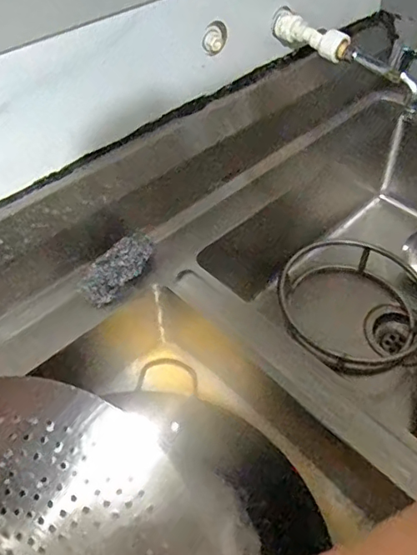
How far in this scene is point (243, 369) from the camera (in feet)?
2.194

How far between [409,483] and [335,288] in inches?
17.44

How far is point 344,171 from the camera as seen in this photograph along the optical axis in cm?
107.3

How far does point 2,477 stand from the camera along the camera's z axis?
1.619 ft

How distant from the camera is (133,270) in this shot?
0.653m

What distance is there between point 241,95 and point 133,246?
32.4 centimetres

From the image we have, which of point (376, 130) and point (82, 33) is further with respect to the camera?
point (376, 130)

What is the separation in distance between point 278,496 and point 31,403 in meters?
0.306

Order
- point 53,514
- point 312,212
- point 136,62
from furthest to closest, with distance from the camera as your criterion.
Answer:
point 312,212
point 136,62
point 53,514

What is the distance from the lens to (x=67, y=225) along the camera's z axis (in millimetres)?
624

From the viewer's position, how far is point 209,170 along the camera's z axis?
2.609 ft

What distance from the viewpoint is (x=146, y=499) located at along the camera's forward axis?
0.529 metres

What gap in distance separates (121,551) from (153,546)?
29mm

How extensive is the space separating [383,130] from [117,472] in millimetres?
773

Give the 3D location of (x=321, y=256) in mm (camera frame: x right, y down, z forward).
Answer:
(198, -40, 911)

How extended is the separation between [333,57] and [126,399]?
0.541m

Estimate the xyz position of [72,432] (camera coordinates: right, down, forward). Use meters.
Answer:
(-0.128, 0.142, 0.527)

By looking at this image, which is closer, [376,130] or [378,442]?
[378,442]

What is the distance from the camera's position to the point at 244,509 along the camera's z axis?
0.646 meters

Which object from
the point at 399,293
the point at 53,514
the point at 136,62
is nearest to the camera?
the point at 53,514

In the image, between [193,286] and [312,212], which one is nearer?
[193,286]

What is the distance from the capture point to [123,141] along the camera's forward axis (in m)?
0.659

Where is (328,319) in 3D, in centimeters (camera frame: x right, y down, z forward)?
(20.5, 6.8, 90.6)
